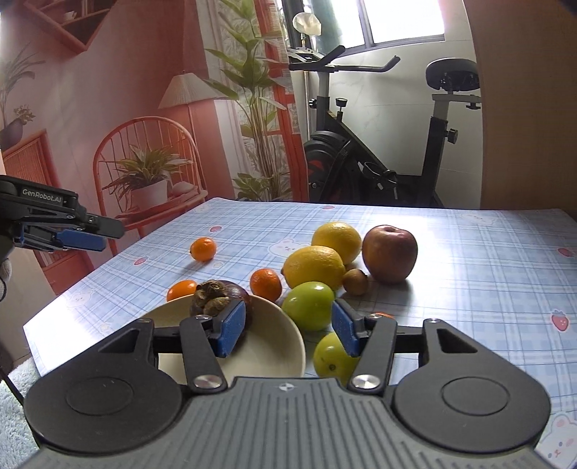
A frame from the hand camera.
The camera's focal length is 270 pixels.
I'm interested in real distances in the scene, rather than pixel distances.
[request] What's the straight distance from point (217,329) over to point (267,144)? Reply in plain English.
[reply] The segment joining point (217,329) and point (267,144) has a length of 43.7 inches.
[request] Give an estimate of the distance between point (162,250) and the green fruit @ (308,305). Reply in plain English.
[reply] The distance of point (162,250) from the green fruit @ (308,305) is about 13.8 inches.
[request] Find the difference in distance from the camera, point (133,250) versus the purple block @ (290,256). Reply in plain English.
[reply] No purple block in view, so I can't say.
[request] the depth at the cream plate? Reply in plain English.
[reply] The image puts the cream plate at a depth of 8.9 inches.
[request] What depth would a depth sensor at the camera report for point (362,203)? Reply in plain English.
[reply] The distance between the lens and point (362,203) is 47.8 inches.
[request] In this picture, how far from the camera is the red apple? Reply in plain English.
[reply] The camera depth at the red apple is 10.3 inches.
